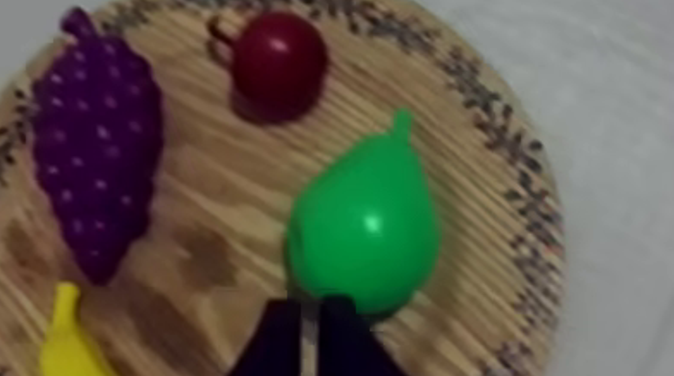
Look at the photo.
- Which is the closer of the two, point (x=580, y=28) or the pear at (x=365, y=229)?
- I'd say the pear at (x=365, y=229).
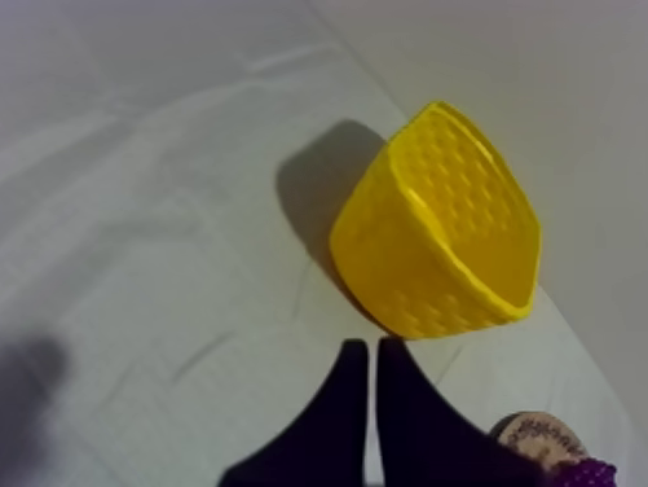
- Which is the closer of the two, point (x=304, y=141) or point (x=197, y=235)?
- I'd say point (x=197, y=235).
